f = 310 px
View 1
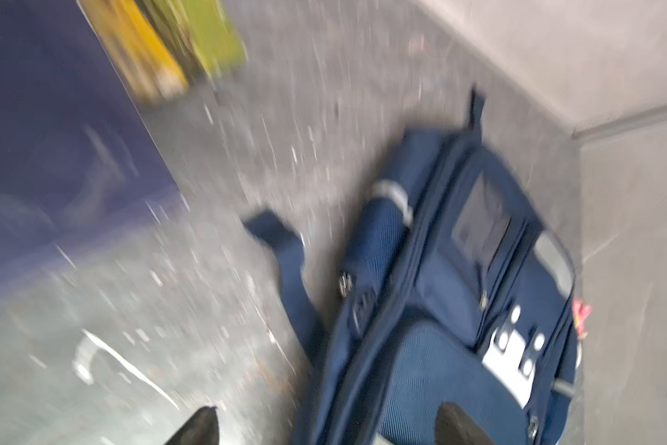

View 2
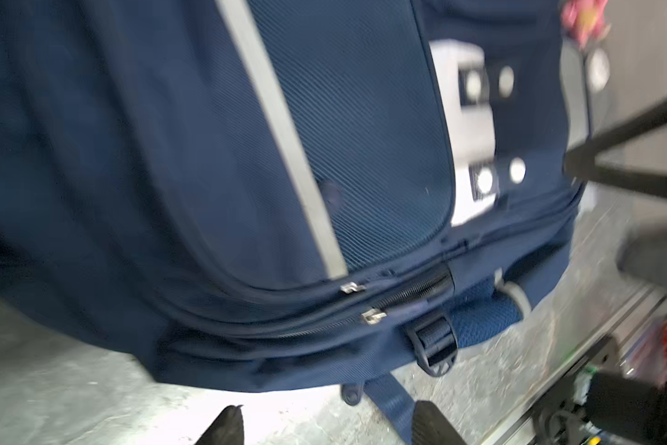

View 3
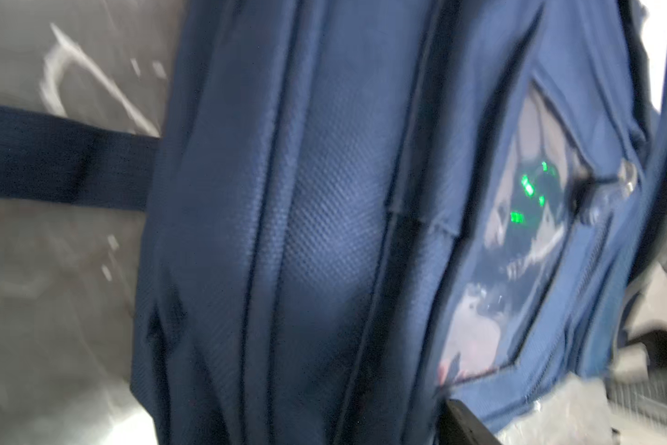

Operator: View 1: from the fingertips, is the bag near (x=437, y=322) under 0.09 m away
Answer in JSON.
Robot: {"answer": false}
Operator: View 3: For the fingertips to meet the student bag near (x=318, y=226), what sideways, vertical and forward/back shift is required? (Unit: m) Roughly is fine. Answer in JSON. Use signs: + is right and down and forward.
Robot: {"right_m": 0.00, "down_m": -0.06, "forward_m": 0.00}
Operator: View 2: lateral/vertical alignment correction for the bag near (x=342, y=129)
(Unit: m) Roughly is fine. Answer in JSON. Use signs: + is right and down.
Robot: {"right_m": 0.01, "down_m": -0.07}
